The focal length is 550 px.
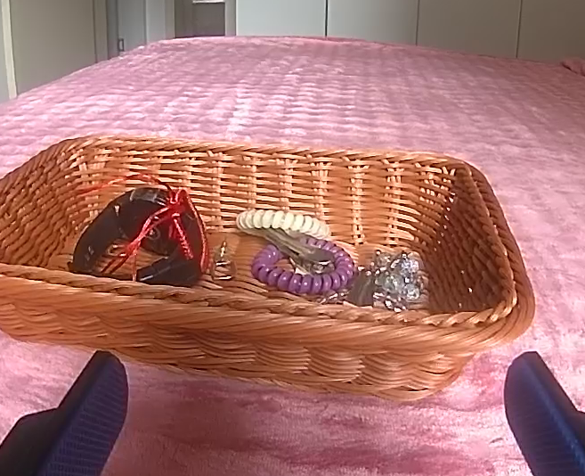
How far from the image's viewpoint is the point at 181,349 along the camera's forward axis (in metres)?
0.236

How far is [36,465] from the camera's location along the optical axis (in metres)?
0.072

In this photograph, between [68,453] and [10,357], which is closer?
[68,453]

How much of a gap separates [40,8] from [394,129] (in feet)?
7.262

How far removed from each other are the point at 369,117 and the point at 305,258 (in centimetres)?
39.9

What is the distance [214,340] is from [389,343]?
0.074m

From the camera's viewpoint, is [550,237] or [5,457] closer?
[5,457]

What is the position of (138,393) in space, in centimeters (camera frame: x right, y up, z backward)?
(-7.0, -7.0, -23.4)

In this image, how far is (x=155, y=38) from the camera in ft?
12.502

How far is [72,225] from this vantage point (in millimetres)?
350

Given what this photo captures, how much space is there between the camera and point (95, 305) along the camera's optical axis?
20.6cm

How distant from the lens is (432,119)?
0.661 m

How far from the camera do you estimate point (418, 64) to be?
107.4cm

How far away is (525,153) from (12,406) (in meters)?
0.535

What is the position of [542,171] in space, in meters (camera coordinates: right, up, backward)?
(0.248, 0.065, -0.504)

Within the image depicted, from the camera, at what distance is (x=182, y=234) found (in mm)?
272

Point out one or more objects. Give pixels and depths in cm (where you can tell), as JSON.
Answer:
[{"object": "basket", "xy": [233, 337], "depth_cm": 21.6}, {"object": "cream bracelet", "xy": [282, 223]}, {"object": "purple coil bracelet", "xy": [303, 267]}]

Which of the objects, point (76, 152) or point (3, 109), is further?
point (3, 109)
